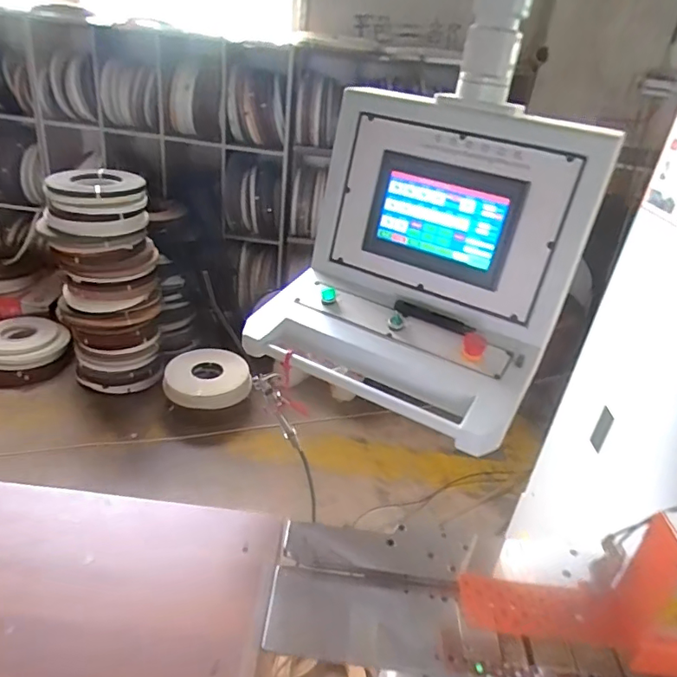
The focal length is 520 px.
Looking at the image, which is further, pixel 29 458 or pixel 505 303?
pixel 29 458

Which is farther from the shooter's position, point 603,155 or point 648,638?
point 603,155

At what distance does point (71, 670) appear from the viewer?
0.671 metres

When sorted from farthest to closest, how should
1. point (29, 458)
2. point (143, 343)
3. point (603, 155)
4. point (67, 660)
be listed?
point (143, 343) > point (29, 458) > point (603, 155) > point (67, 660)

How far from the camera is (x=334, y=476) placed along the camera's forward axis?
2366 mm

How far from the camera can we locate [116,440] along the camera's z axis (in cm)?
233.3

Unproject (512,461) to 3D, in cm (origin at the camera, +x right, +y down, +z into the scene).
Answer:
(85.6, 60.9, 256.5)

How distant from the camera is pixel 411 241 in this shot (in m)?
0.996

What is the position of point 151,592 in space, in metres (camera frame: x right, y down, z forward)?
(-0.280, 0.382, 0.781)

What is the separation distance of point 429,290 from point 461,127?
299 mm

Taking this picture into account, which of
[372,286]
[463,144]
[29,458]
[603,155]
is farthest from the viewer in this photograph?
[29,458]

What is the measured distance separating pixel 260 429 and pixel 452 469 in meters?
0.925

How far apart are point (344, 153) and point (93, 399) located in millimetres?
2189

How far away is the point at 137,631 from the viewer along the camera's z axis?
73.2 cm

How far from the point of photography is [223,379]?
256.5cm

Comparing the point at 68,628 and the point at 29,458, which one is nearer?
the point at 68,628

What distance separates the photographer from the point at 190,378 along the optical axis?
2506mm

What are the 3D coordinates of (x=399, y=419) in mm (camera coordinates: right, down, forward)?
(305, 404, 2598)

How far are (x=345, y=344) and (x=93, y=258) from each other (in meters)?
1.751

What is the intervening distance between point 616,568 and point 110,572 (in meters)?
0.746

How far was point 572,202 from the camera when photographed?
837mm

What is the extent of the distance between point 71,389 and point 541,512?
2282 millimetres

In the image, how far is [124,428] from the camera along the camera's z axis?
8.169ft
